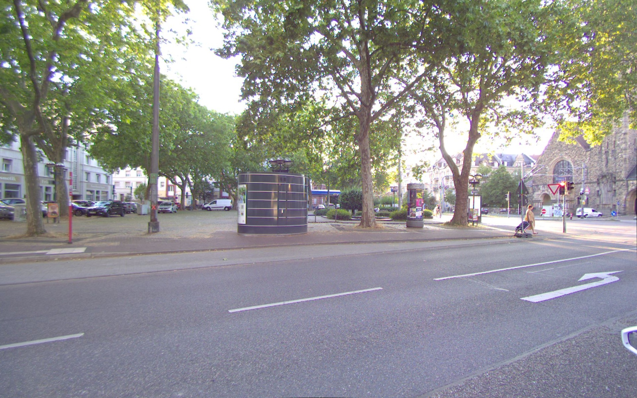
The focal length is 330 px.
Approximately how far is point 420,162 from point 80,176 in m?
59.7

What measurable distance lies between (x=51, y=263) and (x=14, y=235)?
5737mm

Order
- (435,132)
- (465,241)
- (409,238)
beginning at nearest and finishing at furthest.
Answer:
(465,241) → (409,238) → (435,132)

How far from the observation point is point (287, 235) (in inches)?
568

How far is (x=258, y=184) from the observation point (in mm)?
14426

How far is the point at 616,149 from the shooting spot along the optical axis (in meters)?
61.3

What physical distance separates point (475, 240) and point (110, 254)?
14.1 metres

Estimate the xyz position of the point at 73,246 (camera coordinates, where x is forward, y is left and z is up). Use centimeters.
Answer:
(1030, 780, -136)

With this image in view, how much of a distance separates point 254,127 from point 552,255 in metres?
17.3

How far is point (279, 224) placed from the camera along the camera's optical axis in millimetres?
14703

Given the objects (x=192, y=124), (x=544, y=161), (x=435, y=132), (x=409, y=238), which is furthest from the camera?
(x=544, y=161)

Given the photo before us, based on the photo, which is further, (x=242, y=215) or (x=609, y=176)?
(x=609, y=176)

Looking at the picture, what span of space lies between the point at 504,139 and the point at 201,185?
68.8 m

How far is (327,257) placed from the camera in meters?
9.86

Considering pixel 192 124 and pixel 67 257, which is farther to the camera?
pixel 192 124

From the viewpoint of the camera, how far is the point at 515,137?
26.2 m

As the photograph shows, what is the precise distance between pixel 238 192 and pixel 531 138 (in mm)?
22466

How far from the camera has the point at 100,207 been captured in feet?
94.5

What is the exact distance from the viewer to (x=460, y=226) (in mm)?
20579

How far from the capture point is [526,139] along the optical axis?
82.6 feet

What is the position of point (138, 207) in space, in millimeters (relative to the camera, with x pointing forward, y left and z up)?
(35303, 19700, -583)

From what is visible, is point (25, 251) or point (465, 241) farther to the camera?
point (465, 241)

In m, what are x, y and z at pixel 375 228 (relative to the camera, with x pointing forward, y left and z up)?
(17.99, -2.98, -1.45)
